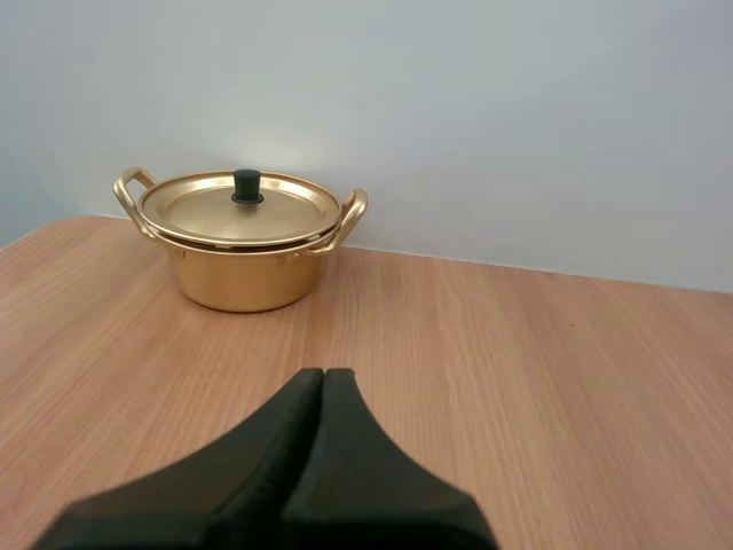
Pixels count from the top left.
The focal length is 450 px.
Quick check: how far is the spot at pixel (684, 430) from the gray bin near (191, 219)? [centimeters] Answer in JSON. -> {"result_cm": null}
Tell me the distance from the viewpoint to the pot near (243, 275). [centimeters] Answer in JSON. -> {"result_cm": 34.5}
